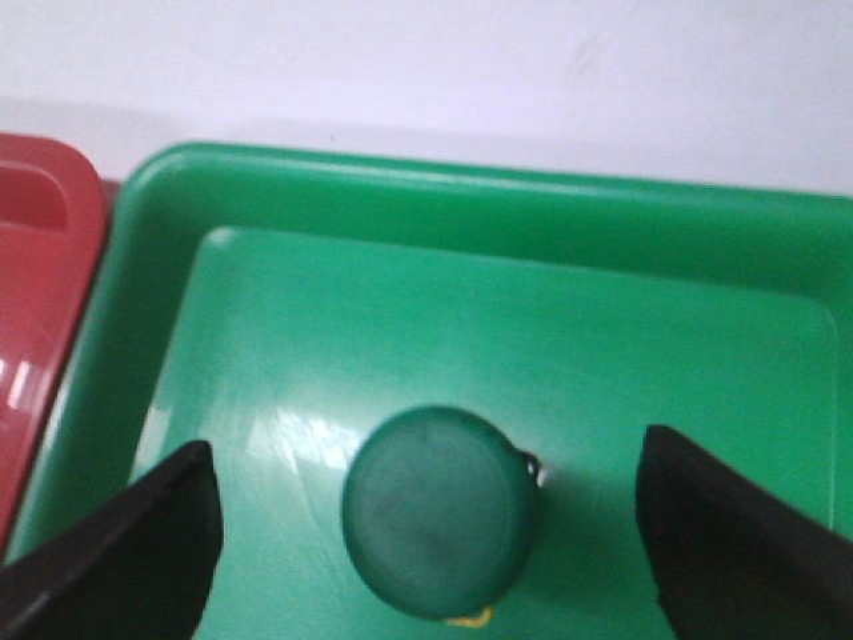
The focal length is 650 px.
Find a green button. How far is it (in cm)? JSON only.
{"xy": [440, 492], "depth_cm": 12.9}
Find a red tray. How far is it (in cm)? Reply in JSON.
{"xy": [51, 192], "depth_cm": 23.5}
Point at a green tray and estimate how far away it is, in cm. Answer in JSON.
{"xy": [579, 312], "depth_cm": 21.4}
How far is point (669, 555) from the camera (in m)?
0.104
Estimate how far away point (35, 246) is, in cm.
26.0
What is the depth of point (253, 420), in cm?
22.3
